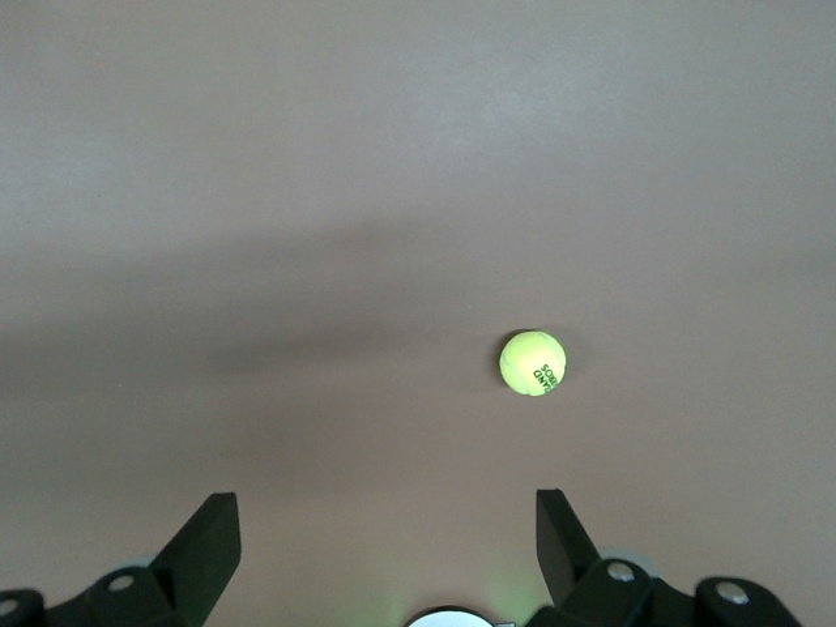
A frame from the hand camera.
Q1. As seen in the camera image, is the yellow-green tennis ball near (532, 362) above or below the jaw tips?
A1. above

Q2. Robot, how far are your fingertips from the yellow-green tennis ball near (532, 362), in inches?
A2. 14.7 in

